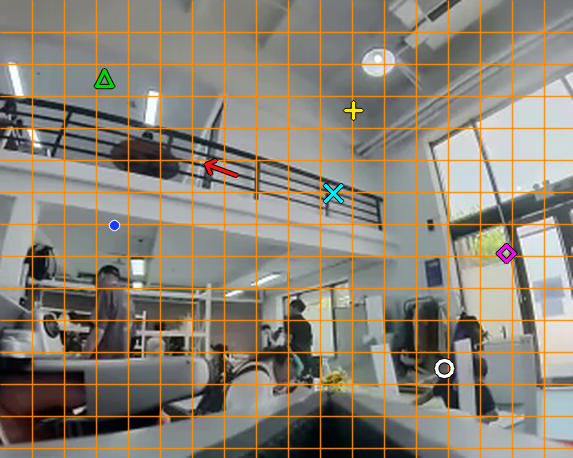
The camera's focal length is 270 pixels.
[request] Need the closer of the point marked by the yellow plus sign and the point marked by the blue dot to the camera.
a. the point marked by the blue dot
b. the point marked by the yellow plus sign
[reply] a. the point marked by the blue dot
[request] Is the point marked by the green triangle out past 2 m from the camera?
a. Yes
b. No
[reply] a. Yes
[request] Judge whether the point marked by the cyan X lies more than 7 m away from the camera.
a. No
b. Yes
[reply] a. No
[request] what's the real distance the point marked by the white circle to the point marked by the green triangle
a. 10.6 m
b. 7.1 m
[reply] b. 7.1 m
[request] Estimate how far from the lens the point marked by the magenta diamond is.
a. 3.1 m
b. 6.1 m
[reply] a. 3.1 m
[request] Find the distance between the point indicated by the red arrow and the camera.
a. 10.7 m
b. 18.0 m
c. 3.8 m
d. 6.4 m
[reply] c. 3.8 m
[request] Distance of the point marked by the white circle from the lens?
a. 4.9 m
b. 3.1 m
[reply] b. 3.1 m
